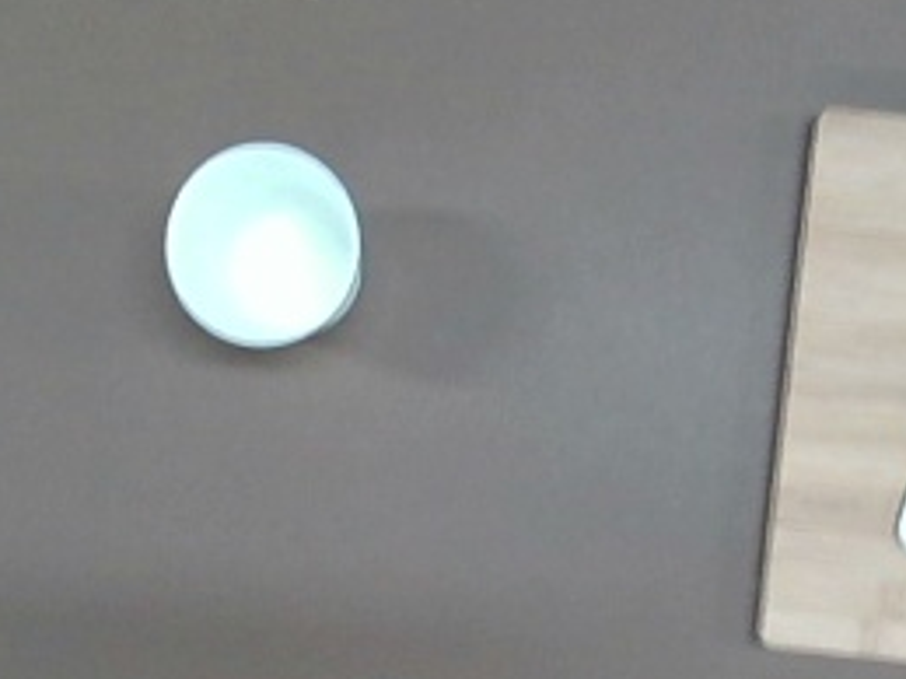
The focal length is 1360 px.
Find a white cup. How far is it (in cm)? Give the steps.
Location: (267, 239)
Edges: (262, 141), (262, 348)
Apparent size = 348 − 141 = 207 px
Physical size ≈ 8.1 cm
Distance = focal length × physical size / apparent size = 1360 × 8.1 / 207 = 53.2 cm
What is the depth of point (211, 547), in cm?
61.7
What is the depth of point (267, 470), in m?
0.615
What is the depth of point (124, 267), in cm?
61.0
